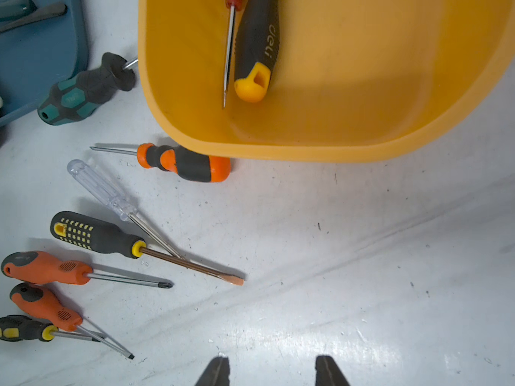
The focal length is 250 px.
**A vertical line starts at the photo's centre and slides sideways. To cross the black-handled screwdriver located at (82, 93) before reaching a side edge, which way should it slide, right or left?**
left

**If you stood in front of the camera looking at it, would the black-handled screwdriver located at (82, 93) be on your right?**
yes

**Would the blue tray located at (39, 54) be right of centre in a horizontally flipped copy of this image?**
yes

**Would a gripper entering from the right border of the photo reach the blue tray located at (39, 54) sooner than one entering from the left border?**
no

